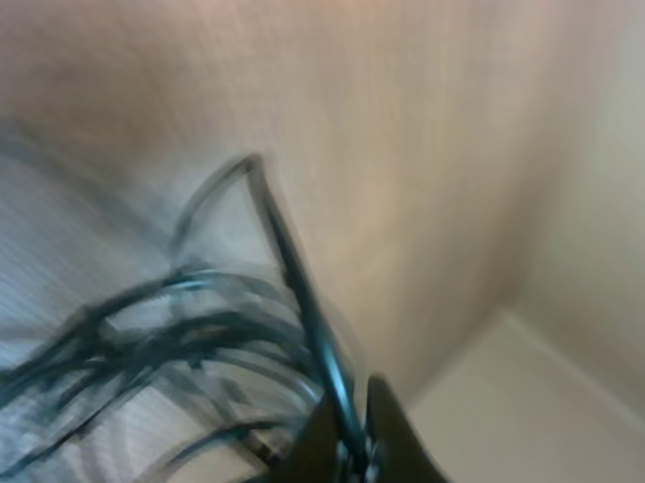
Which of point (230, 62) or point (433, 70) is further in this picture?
point (433, 70)

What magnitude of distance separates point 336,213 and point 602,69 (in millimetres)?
301

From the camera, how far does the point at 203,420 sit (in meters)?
0.29

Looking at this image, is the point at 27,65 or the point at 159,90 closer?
the point at 27,65

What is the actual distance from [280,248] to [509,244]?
0.36 meters

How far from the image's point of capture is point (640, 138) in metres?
0.44

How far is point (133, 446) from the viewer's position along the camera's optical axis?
26.1 cm

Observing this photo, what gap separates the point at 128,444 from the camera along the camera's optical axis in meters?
0.26

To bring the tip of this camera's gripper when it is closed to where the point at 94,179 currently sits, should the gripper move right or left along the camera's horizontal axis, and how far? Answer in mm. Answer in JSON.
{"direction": "left", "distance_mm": 85}

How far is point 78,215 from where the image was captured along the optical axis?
0.16 meters

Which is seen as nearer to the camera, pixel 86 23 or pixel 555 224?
pixel 86 23

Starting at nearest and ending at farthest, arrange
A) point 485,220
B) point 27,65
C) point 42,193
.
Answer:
point 27,65 < point 42,193 < point 485,220

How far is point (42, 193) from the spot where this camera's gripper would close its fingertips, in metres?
0.12

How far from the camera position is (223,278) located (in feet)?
0.73

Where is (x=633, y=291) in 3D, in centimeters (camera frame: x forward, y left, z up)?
(57.2, -43.9, -7.1)

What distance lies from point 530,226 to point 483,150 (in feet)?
0.79

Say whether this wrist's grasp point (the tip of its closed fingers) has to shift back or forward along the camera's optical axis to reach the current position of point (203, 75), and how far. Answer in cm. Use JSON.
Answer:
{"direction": "forward", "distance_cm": 6.0}

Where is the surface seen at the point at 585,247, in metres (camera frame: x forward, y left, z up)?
(0.598, -0.382, -0.009)

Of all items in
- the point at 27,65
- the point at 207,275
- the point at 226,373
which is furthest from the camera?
the point at 226,373

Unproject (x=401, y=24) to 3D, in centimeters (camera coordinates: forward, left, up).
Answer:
(19.5, -3.6, 9.9)

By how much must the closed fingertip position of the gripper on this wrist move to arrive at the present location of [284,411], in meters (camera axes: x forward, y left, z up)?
(0.256, 0.038, -0.102)

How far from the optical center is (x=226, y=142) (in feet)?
0.58

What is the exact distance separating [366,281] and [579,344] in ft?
2.02

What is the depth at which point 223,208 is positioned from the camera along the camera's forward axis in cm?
19.7

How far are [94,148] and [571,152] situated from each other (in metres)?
0.46

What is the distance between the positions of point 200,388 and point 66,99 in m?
0.19

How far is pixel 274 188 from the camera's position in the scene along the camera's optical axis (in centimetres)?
20.9
